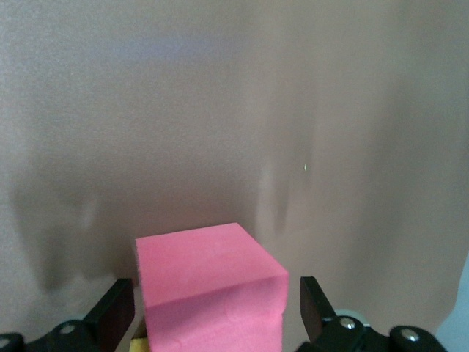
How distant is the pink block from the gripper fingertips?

2.3 in

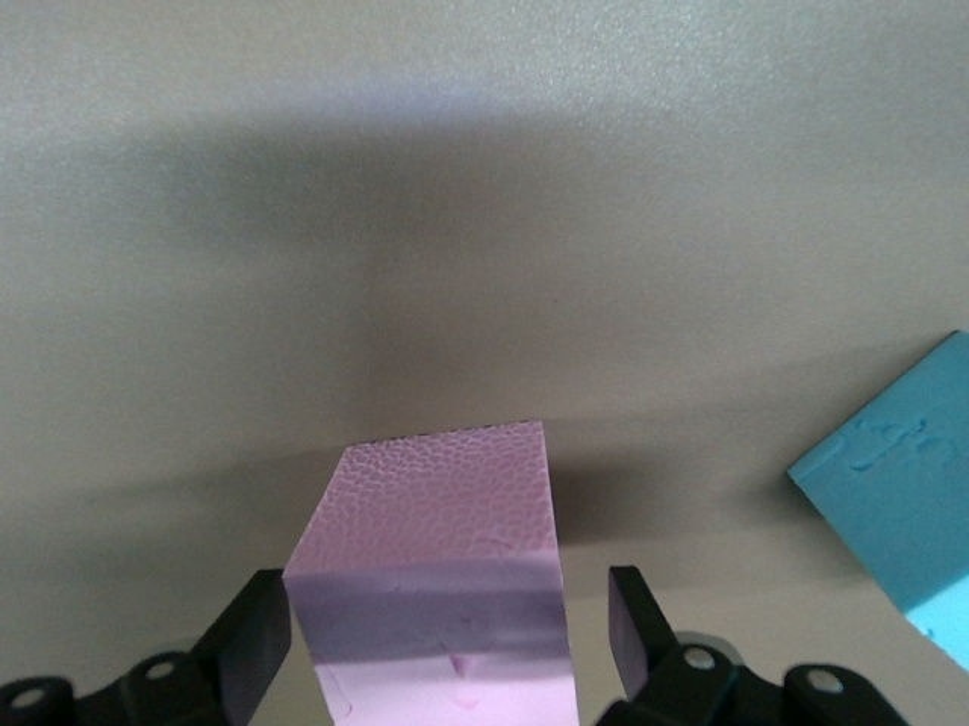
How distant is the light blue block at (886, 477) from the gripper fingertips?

4.6 in

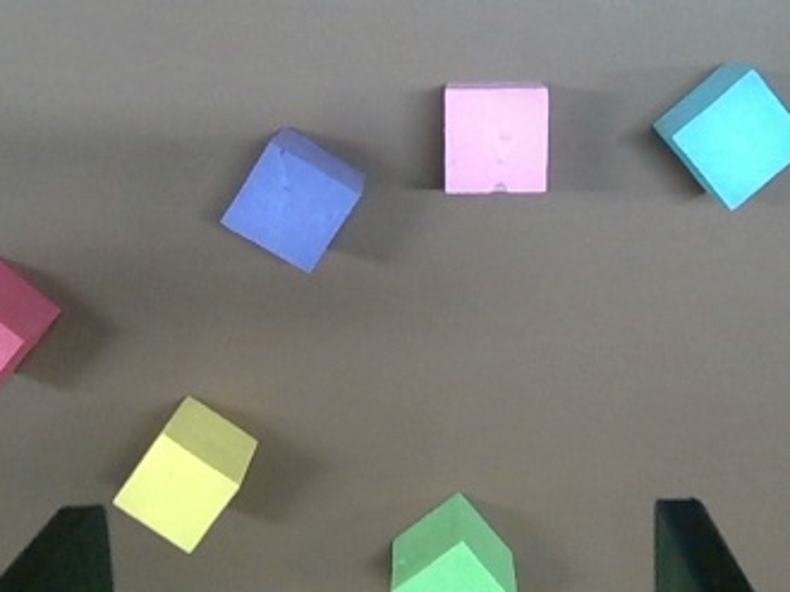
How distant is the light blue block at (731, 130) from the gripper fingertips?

16.5 in

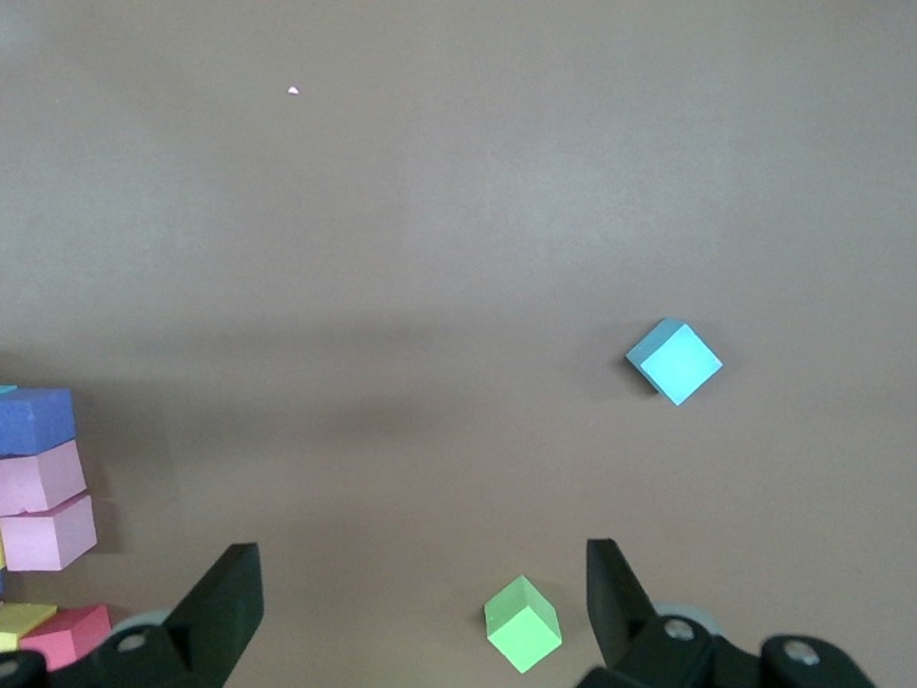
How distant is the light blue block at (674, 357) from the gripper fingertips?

17.5 in

